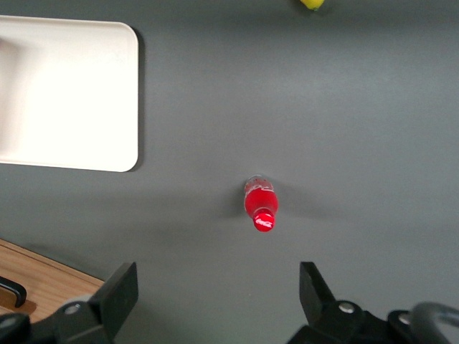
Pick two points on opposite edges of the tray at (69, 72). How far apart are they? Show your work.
True size ≈ 26.9 cm
Edge pixels: (69, 20), (69, 167)
Apparent size = 167 - 20 = 147 px
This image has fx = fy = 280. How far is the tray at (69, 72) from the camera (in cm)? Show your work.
Distance from the camera = focal length × true size / apparent size = 280 × 26.9 / 147 = 51.2 cm
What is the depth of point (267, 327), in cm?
58.5
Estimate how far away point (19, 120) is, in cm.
52.3
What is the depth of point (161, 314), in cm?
58.7
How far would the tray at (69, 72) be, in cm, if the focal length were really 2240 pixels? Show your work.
Distance from the camera = focal length × true size / apparent size = 2240 × 26.9 / 147 = 409.9 cm
